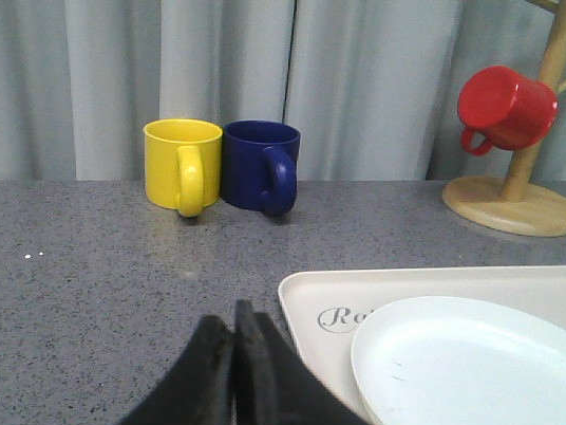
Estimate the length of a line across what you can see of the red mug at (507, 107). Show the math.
True size ≈ 8.4 cm
Edge pixels: (504, 67), (511, 149)
Apparent size = sqrt((511 - 504)^2 + (149 - 67)^2) = 82 px
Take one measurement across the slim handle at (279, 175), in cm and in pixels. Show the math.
True size ≈ 7.1 cm
Edge pixels: (279, 148), (279, 215)
Apparent size = 215 - 148 = 67 px
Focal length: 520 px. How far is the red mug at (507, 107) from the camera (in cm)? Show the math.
Distance from the camera = focal length * true size / apparent size = 520 * 8.4 / 82 = 53.3 cm
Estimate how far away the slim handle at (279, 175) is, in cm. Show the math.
Distance from the camera = focal length * true size / apparent size = 520 * 7.1 / 67 = 55.1 cm
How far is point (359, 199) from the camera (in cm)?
63.2
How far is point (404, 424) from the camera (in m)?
0.322
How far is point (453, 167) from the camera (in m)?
0.712
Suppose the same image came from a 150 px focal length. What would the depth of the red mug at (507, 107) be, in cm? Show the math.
Distance from the camera = focal length * true size / apparent size = 150 * 8.4 / 82 = 15.4 cm
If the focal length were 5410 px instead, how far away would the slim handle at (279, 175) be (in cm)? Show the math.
Distance from the camera = focal length * true size / apparent size = 5410 * 7.1 / 67 = 573.3 cm
